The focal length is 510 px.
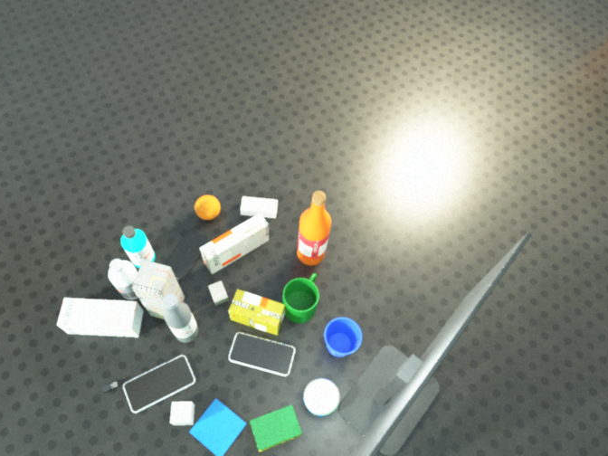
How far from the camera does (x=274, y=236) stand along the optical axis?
1423 millimetres

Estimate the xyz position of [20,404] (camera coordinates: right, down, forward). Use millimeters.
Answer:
(-672, 418, 1184)

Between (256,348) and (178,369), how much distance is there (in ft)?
0.642

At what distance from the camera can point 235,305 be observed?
1.246m

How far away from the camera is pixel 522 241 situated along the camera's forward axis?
920mm

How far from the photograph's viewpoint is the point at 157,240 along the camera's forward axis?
1.400 m

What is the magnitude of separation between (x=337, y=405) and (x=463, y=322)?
18.58 inches

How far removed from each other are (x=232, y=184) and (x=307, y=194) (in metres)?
0.225

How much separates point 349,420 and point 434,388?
0.736ft

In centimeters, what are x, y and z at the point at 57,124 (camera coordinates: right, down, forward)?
(-77.2, -32.4, 156.7)

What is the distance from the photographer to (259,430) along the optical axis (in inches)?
45.40

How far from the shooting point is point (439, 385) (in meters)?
1.247

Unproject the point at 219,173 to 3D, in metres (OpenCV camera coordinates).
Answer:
(-0.254, -0.164, 1.512)

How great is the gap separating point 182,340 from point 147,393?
0.145m

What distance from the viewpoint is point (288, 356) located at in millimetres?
1261

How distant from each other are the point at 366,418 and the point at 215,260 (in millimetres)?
537

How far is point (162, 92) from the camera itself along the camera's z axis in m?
1.646

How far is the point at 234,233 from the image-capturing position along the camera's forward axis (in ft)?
4.312
